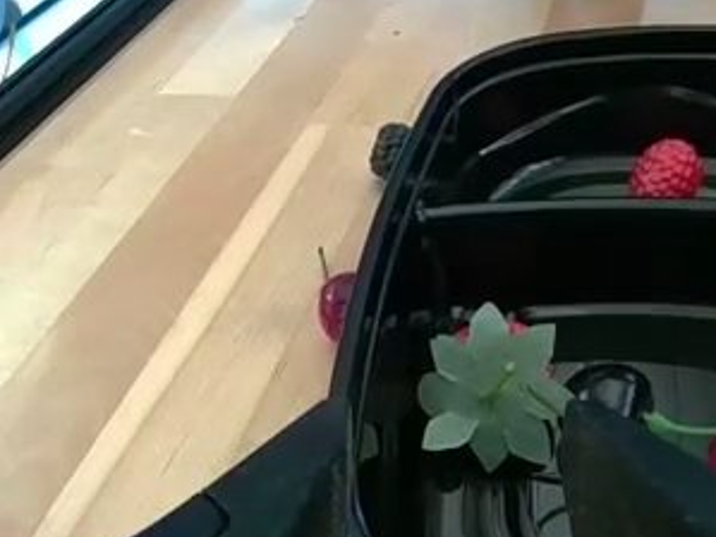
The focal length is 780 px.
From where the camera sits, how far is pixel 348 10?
1.468 feet

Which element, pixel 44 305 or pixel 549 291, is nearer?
pixel 549 291

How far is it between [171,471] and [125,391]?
3.9 cm

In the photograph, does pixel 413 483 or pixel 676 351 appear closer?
pixel 413 483

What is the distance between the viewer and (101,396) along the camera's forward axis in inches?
9.77

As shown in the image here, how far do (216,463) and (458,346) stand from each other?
78mm

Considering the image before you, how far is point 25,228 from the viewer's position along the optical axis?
1.076 ft

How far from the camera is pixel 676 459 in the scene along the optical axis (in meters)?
0.08

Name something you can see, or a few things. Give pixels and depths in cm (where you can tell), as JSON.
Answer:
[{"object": "dark berry", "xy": [391, 147]}, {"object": "raspberry", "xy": [664, 169], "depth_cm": 26.7}]

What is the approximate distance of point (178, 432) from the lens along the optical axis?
0.23 metres

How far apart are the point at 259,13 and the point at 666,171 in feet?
0.93

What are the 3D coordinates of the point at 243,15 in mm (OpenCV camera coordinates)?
(-67, -148, 464)

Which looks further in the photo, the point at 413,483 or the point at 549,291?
the point at 549,291

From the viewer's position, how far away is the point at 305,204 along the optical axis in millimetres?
311

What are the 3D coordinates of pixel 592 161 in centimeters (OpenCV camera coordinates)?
(8.7, -3.9, 28.6)

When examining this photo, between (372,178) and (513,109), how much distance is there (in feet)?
0.21

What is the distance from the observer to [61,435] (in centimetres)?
23.8

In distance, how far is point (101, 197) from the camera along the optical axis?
0.34 metres
